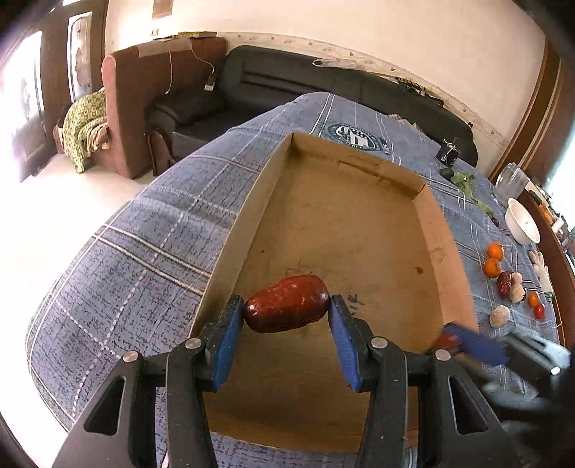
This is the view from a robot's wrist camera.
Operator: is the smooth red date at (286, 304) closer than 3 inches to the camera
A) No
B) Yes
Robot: A
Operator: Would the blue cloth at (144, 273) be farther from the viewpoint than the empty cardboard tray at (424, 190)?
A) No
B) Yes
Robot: A
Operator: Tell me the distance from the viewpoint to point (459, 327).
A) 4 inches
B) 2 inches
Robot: A
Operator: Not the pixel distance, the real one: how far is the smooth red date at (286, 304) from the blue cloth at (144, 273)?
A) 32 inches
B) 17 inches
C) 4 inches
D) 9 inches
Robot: C
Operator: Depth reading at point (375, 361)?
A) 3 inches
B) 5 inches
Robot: A
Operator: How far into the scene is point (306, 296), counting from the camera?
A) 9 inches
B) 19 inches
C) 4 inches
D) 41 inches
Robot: C
